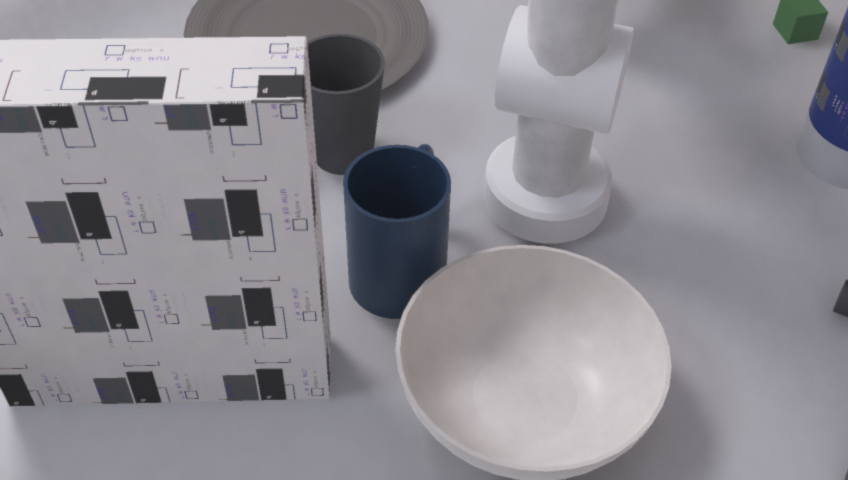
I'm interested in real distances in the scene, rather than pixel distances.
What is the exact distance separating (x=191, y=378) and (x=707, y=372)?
37.1 cm

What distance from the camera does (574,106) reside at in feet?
2.520

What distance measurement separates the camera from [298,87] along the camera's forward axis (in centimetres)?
56.5

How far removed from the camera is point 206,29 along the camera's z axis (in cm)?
102.5

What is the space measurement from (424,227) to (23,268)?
262 millimetres

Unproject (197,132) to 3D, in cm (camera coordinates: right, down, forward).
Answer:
(-12.0, -5.7, 57.1)

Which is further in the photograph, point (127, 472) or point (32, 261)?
point (127, 472)

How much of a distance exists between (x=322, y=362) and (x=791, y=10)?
0.595 meters

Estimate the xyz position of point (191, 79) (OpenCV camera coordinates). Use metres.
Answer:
(-0.123, -0.085, 0.568)

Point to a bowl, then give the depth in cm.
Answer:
[532, 361], 78.9 cm

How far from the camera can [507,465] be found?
66.7 cm

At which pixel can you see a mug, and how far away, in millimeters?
(395, 244), 753 millimeters

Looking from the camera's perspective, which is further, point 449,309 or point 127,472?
point 449,309

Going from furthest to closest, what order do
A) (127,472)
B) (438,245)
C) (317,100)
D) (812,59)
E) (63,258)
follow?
(812,59) → (317,100) → (438,245) → (127,472) → (63,258)

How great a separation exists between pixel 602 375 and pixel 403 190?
0.202 meters

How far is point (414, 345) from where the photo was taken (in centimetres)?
75.7

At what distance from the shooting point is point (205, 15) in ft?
3.406

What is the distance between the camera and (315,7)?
3.492ft

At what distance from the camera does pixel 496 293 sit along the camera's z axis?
800mm
